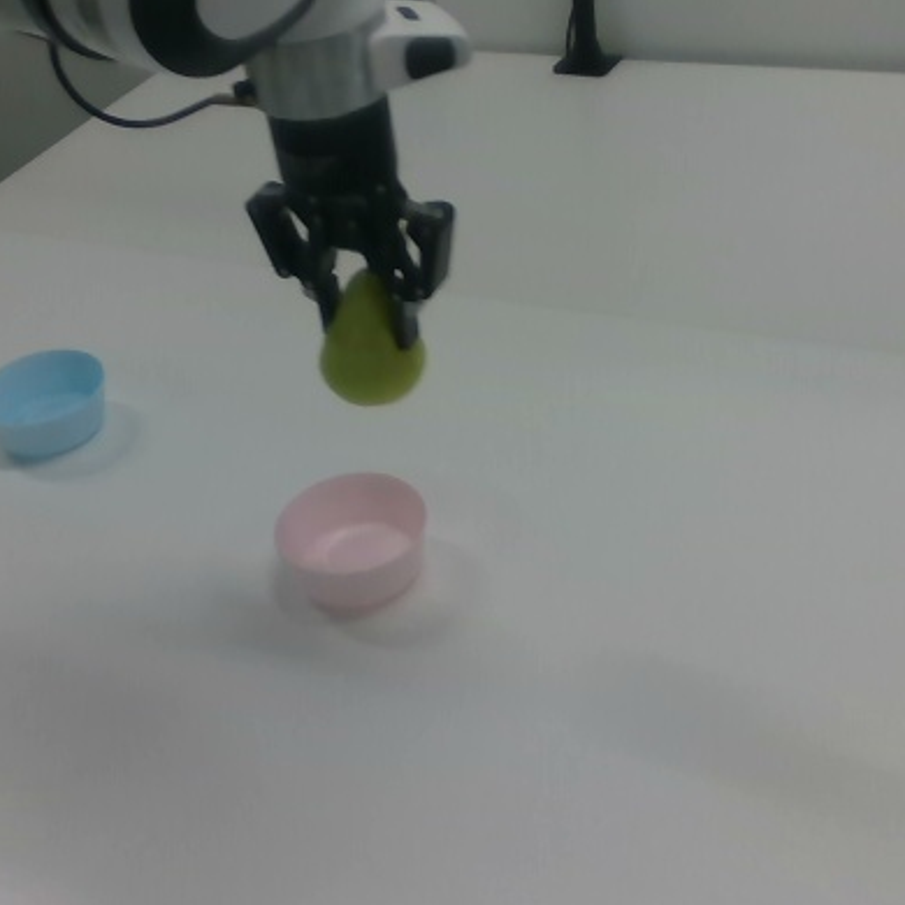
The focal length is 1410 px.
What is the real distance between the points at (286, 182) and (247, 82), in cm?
6.6
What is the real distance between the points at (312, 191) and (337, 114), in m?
0.05
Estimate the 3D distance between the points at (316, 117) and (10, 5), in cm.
17.9
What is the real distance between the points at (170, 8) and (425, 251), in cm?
23.9
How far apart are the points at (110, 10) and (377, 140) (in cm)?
19.2
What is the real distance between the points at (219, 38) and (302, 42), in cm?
8.1
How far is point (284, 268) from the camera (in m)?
0.92
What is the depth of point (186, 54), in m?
0.71
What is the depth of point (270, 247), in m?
0.92
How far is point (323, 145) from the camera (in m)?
0.82
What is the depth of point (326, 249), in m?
0.91
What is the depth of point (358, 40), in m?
0.79
